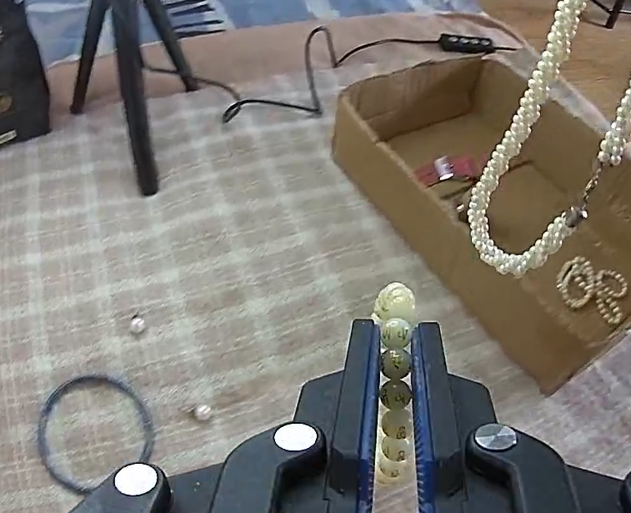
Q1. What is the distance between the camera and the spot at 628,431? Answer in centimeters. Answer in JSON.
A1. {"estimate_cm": 26.8}

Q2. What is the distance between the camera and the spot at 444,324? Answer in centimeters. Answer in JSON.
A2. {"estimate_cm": 31.2}

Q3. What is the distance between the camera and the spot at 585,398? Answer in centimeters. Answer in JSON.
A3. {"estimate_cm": 28.3}

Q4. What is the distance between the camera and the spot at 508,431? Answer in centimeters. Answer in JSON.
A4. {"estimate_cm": 7.8}

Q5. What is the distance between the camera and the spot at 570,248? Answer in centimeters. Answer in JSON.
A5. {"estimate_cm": 34.9}

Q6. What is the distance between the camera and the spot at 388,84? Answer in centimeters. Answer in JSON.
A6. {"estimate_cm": 38.5}

